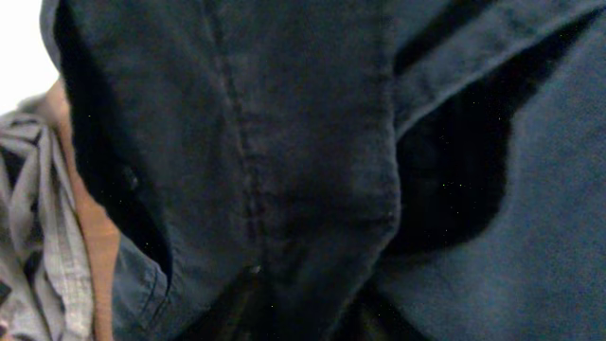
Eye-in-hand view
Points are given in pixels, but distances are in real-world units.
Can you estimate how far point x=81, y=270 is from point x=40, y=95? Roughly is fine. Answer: My estimate is 18cm.
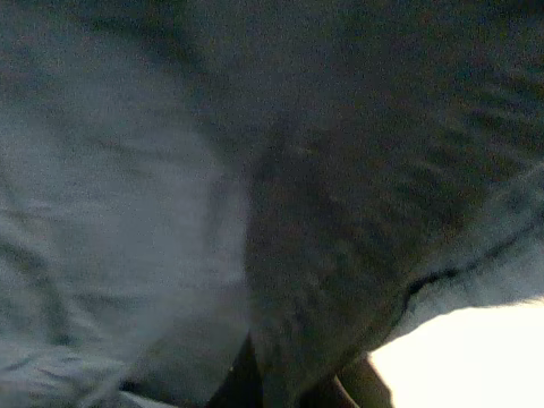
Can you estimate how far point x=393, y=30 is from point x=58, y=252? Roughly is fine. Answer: My estimate is 20cm.
